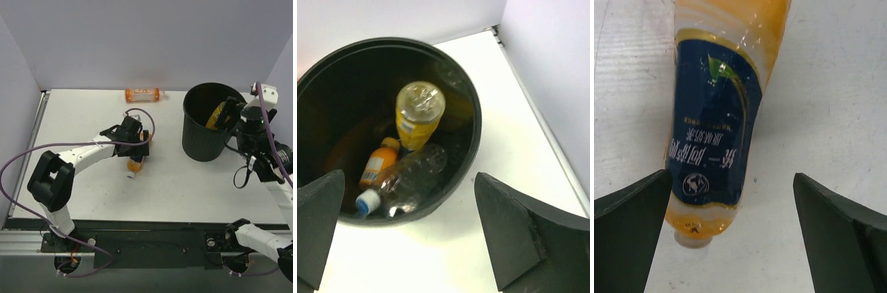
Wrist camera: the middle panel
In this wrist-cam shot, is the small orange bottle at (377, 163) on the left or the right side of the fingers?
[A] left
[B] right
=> A
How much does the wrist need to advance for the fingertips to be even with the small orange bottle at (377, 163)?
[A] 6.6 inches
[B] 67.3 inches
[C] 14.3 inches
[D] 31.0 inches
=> A
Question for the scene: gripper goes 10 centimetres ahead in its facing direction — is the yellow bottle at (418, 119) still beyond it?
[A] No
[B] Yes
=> B
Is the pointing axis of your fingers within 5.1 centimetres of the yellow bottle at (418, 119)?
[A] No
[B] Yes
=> A
